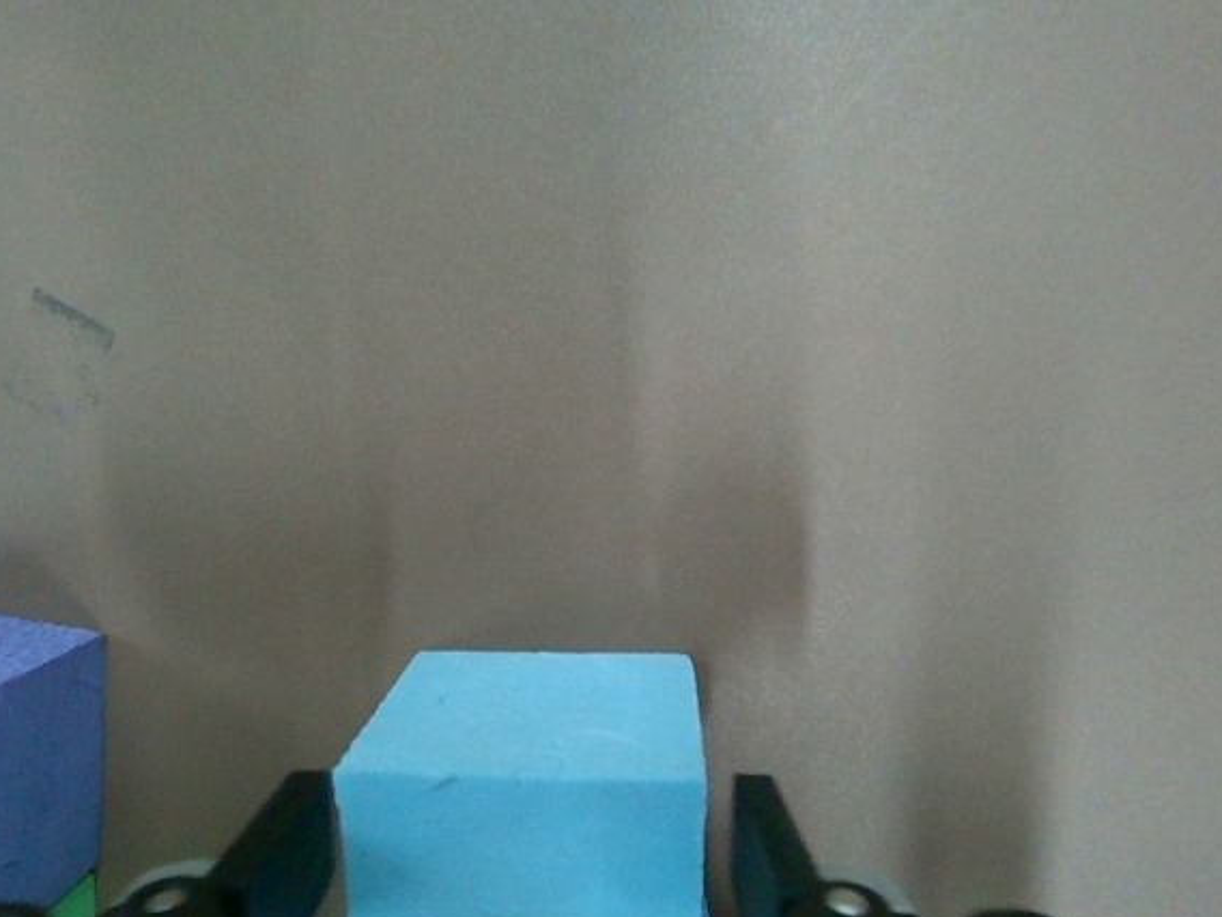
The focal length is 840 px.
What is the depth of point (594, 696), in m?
0.158
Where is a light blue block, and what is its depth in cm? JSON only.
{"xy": [521, 791], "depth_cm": 12.8}
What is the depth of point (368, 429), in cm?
18.0
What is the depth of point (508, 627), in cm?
18.6
